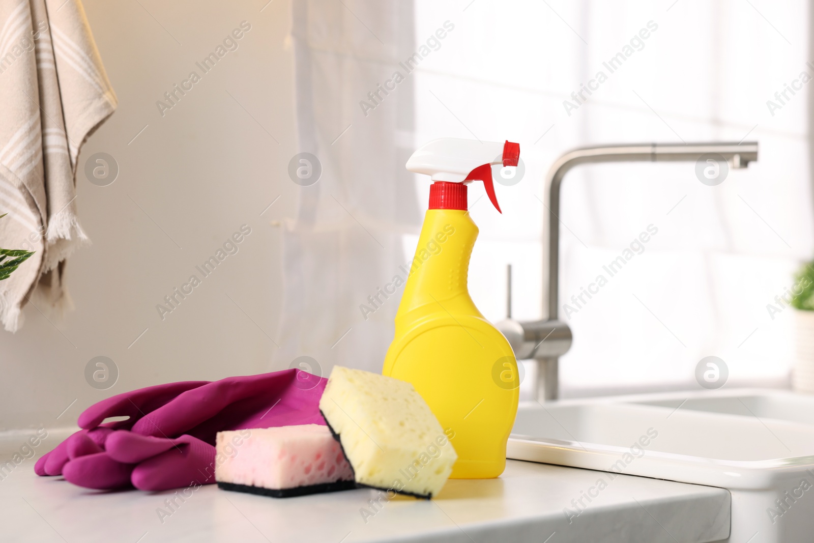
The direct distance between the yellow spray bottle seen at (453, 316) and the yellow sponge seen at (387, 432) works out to 6 in.
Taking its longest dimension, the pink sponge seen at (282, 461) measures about 4 in.
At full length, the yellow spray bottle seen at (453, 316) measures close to 10 in.
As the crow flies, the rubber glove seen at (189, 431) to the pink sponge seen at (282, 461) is 5 in.
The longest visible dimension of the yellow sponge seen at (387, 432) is 4 in.
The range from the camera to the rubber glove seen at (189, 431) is 34 in.
